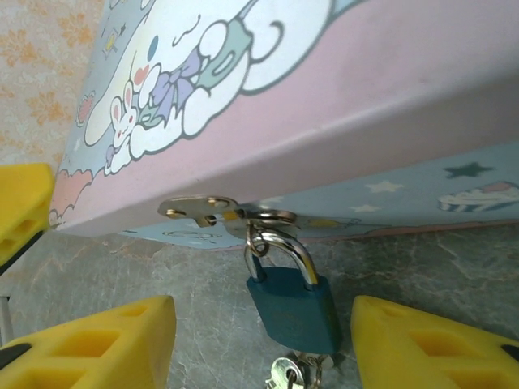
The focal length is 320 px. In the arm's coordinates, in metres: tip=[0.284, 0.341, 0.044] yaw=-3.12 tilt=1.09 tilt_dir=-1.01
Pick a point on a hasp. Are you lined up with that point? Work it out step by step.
Hasp: pixel (212, 210)
Going straight down, the gripper lands at: (264, 311)
Gap right in the picture ≈ 0.016 m (measured parallel to the ground, though from here the point appears left of the landing spot)
Gap up in the picture ≈ 0.019 m
Picture right, in the arm's axes = (cos(yaw), sin(yaw)) = (cos(-3.12), sin(-3.12)) = (-1.000, -0.022)
Picture up, in the arm's axes = (-sin(yaw), cos(yaw)) = (0.022, -1.000)
Move = gap right · picture right + gap up · picture up = 0.016 · (-1.000, -0.022) + 0.019 · (0.022, -1.000) = (-0.016, -0.019) m
New position = tip + move = (0.284, 0.341) + (-0.016, -0.019) = (0.268, 0.322) m
Length of the move = √((-0.016)² + (-0.019)²) = 0.025 m
Lined up (within 0.02 m)? 0.025 ≥ 0.02, so no
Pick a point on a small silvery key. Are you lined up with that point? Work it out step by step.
Small silvery key: pixel (286, 376)
Going straight down, the gripper lands at: (264, 311)
Gap right in the picture ≈ -0.015 m (measured parallel to the ground, though from here the point appears right of the landing spot)
Gap up in the picture ≈ -0.021 m
Picture right, in the arm's axes = (cos(yaw), sin(yaw)) = (cos(-3.12), sin(-3.12)) = (-1.000, -0.022)
Picture up, in the arm's axes = (-sin(yaw), cos(yaw)) = (0.022, -1.000)
Move = gap right · picture right + gap up · picture up = -0.015 · (-1.000, -0.022) + (-0.021) · (0.022, -1.000) = (0.015, 0.021) m
New position = tip + move = (0.284, 0.341) + (0.015, 0.021) = (0.299, 0.362) m
Length of the move = √(0.015² + 0.021²) = 0.026 m
Lined up (within 0.02 m)? 0.026 ≥ 0.02, so no
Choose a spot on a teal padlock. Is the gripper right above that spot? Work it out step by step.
Teal padlock: pixel (294, 309)
Going straight down, the gripper lands at: (264, 311)
Gap right in the picture ≈ 0.010 m
Gap up in the picture ≈ 0.000 m
Picture right, in the arm's axes = (cos(yaw), sin(yaw)) = (cos(-3.12), sin(-3.12)) = (-1.000, -0.022)
Picture up, in the arm's axes = (-sin(yaw), cos(yaw)) = (0.022, -1.000)
Move = gap right · picture right + gap up · picture up = 0.010 · (-1.000, -0.022) + 0.000 · (0.022, -1.000) = (-0.010, 0.000) m
New position = tip + move = (0.284, 0.341) + (-0.010, 0.000) = (0.274, 0.341) m
Length of the move = √((-0.010)² + 0.000²) = 0.010 m
Lined up (within 0.02 m)? 0.010 < 0.02, so yes
